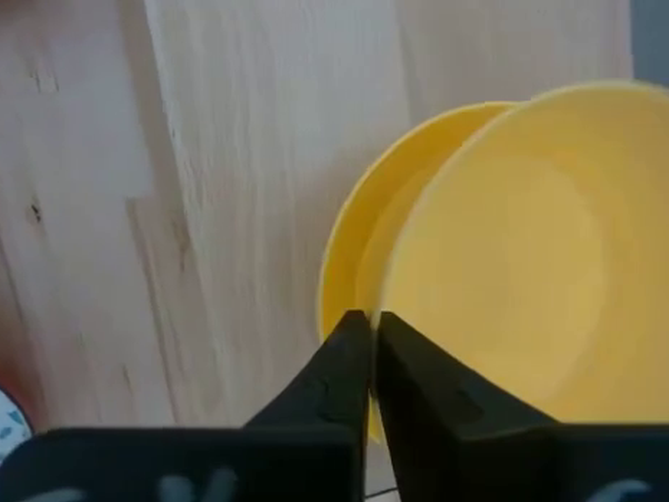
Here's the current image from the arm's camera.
- Is my hand over to the left of the yellow bowl at (584, 266)?
- Yes
- With a forward move of 9 cm, do the fingertips end up short of where they'd be level with the yellow bowl at (584, 266)?
- No
